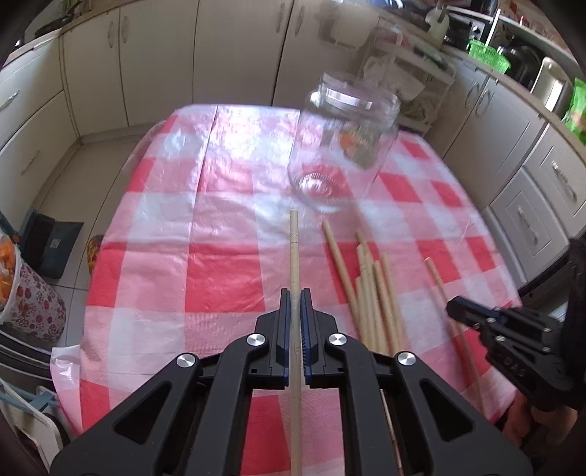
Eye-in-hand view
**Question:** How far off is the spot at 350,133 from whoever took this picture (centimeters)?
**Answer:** 14.4cm

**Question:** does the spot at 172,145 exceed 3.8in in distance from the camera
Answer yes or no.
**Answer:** yes

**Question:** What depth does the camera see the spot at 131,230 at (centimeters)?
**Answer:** 15.7cm

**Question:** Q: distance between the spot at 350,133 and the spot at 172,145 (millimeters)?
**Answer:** 209mm

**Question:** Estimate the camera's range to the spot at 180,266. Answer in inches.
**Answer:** 6.0in

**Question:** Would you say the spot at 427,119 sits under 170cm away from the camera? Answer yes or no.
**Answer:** yes

